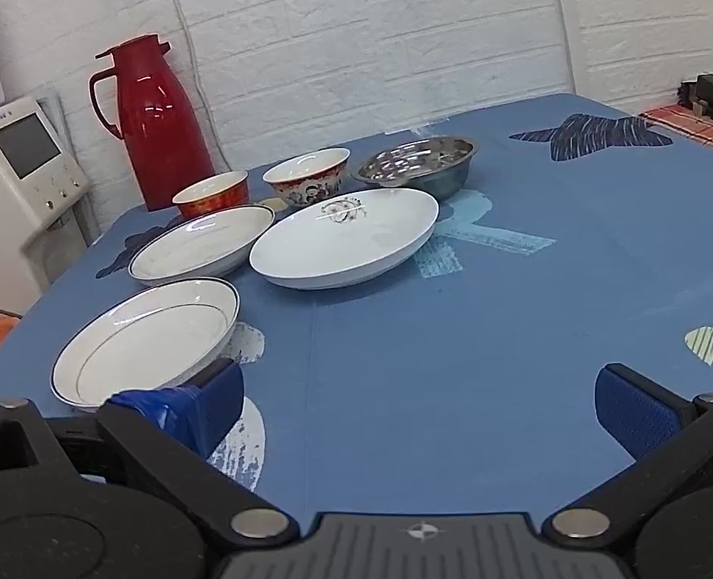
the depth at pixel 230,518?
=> approximately 6.2 cm
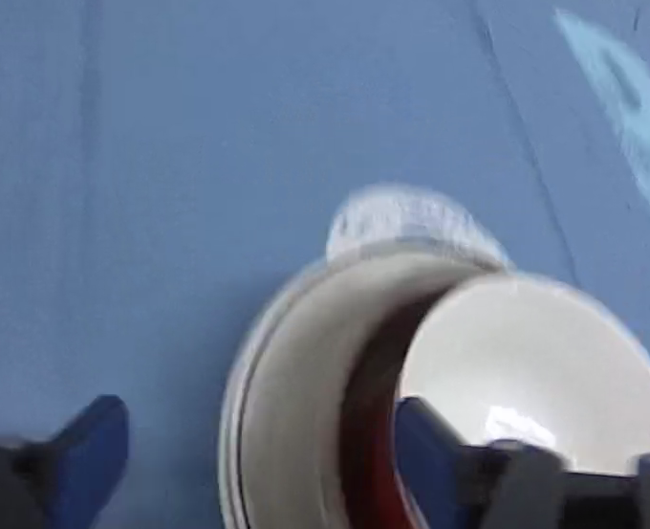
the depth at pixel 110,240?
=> approximately 26.6 cm
